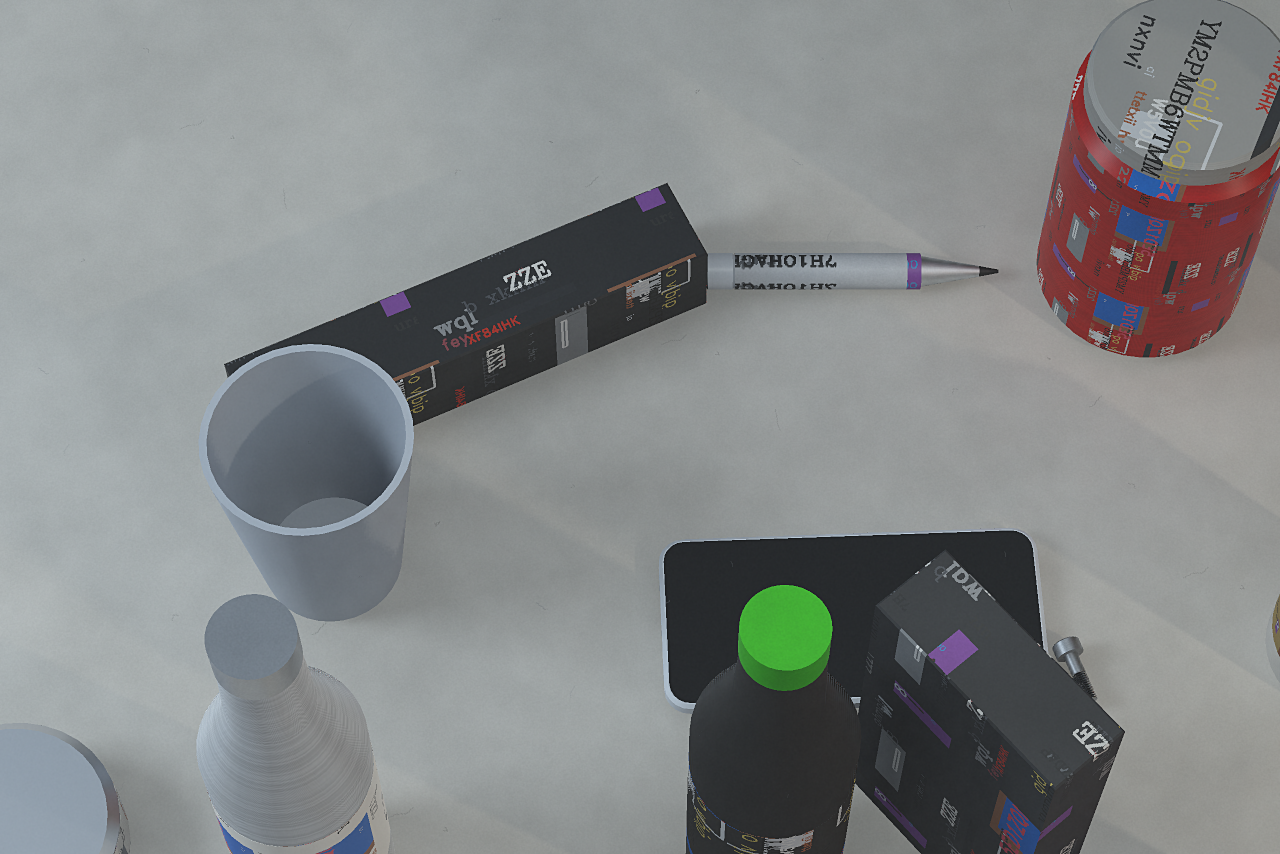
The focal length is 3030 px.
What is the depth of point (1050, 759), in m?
1.022
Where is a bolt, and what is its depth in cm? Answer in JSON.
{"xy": [1071, 657], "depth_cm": 121.1}
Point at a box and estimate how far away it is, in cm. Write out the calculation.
Pixel: (526, 305)
Endpoints: (449, 272), (497, 389)
Apparent span = √((497 - 449)² + (389 - 272)²) = 126 px
Real span ≈ 5.4 cm
Depth = focal length × real span / apparent span = 3030 × 5.4 / 126 = 129.9 cm
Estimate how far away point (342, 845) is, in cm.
108.1
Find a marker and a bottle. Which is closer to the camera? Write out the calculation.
Marker: at (834, 271), depth ≈ 128.6 cm
Bottle: at (285, 743), depth ≈ 101.6 cm
Comparison: 101.6 < 128.6
Answer: bottle
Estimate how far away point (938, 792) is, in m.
1.118
